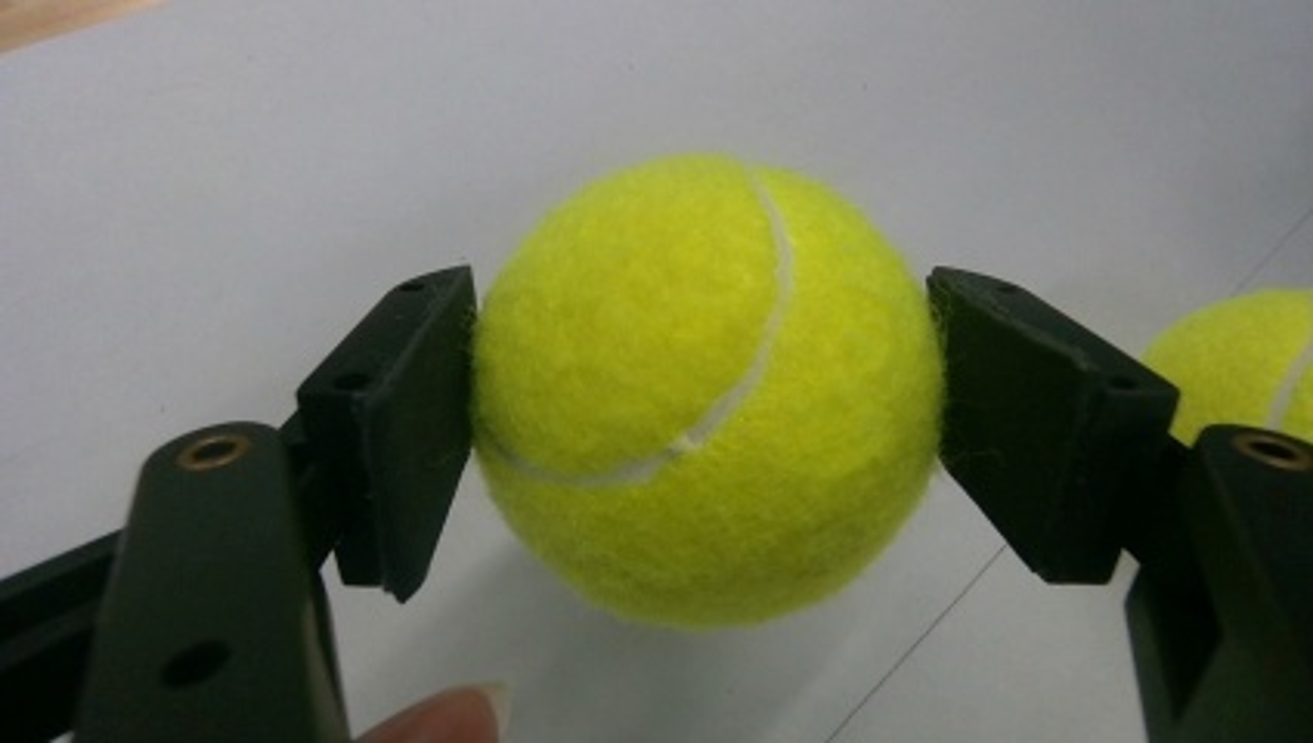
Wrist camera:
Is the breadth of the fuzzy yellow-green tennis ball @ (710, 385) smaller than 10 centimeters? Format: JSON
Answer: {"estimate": true}
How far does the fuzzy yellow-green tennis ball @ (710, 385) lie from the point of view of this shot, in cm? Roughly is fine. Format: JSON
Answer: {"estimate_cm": 8}
